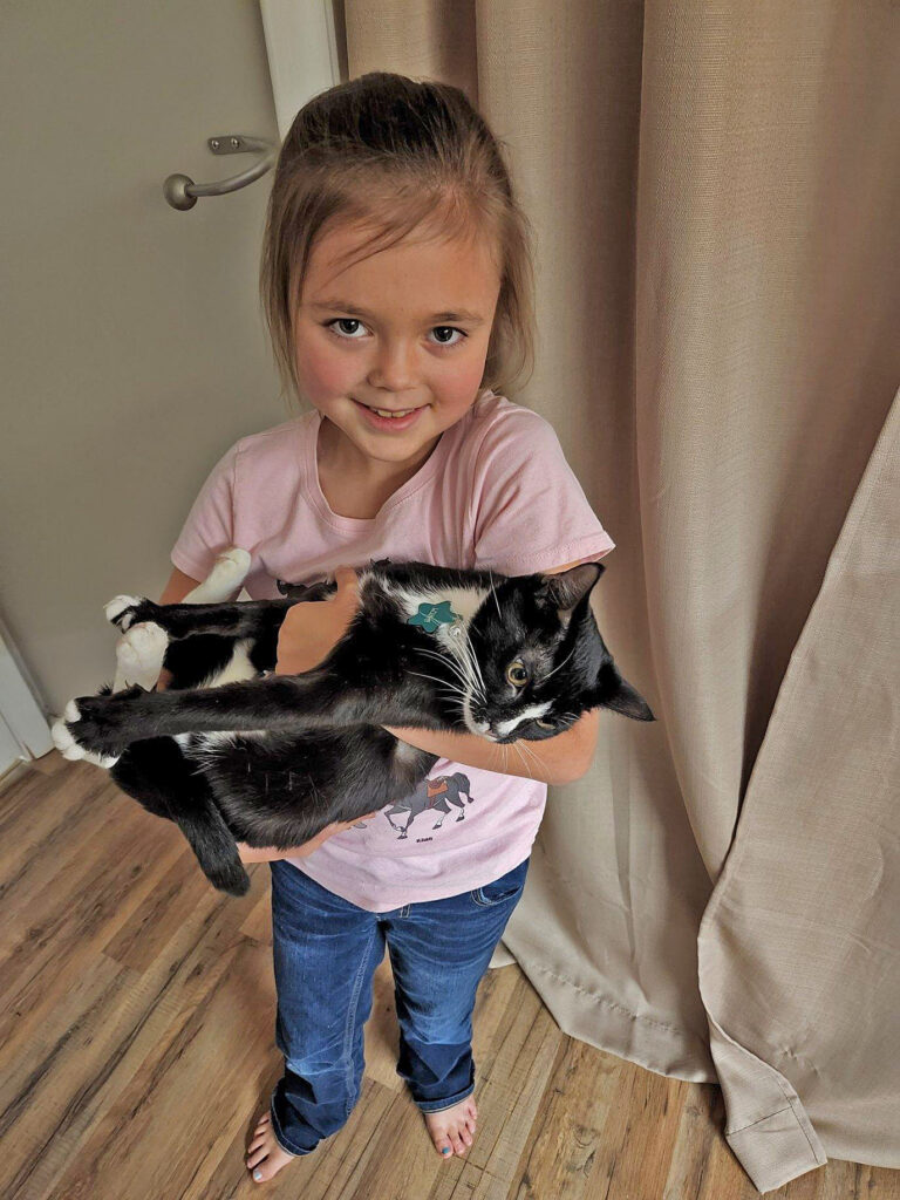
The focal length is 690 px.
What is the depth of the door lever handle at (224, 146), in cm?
91.7
